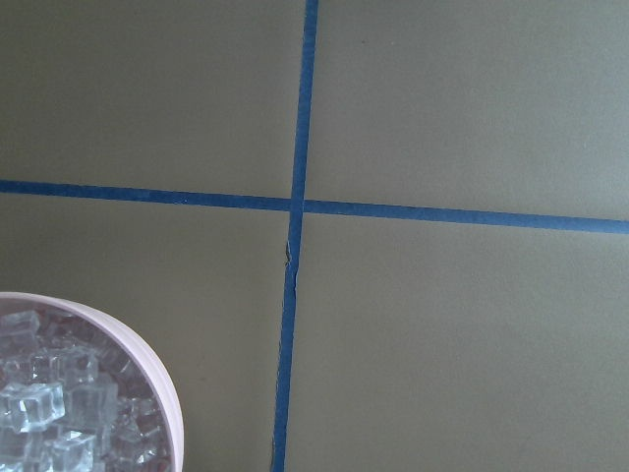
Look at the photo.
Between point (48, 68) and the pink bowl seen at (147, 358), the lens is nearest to the pink bowl seen at (147, 358).
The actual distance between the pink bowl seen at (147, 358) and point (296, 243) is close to 5.3 inches.
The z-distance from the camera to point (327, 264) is 14.0 inches.
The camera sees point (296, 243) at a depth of 14.0 inches.
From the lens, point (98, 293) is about 14.1 inches away.
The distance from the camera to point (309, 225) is 14.0 inches.
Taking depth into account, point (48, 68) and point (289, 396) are 12.8 inches apart.
